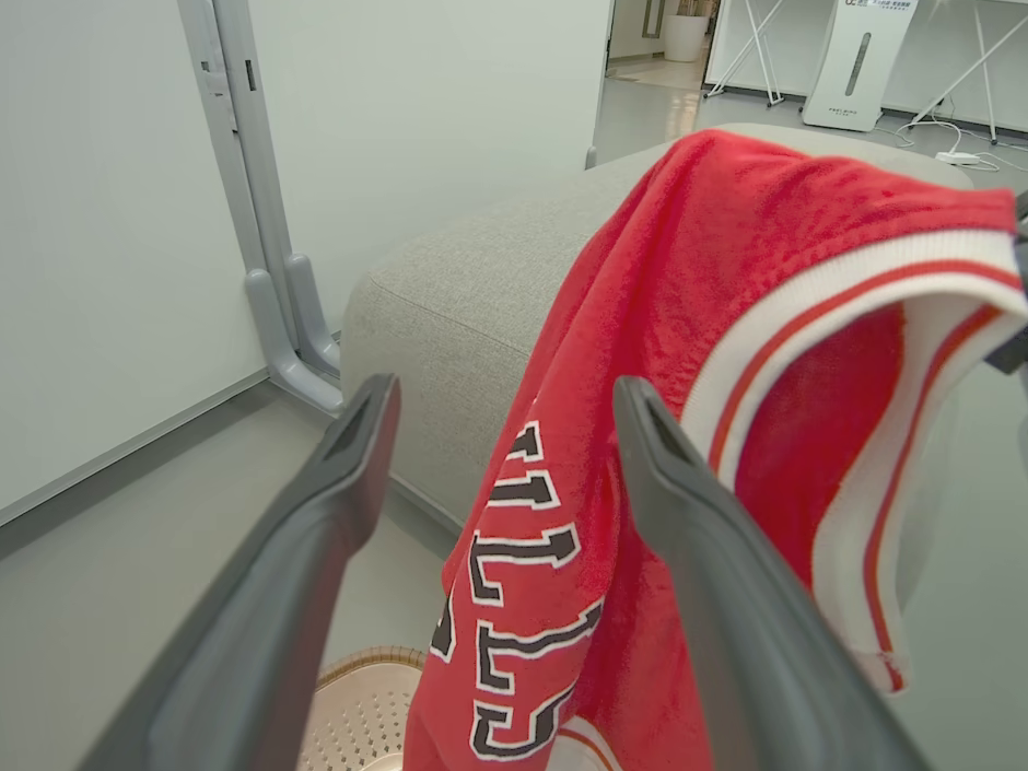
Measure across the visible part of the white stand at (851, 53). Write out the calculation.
Real size ≈ 35.4 cm
Endpoints: (825, 45), (892, 65)
Size in the image = √((892 − 825)² + (65 − 45)²) = 70 px
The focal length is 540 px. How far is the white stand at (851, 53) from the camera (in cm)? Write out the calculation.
Distance from the camera = focal length × real size ÷ size in the image = 540 × 35.4 ÷ 70 = 273.1 cm
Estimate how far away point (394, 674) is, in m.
0.418
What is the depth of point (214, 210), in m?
0.678
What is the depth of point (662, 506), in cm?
8.3
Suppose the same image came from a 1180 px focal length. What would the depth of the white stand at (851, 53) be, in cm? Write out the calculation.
Distance from the camera = focal length × real size ÷ size in the image = 1180 × 35.4 ÷ 70 = 596.7 cm
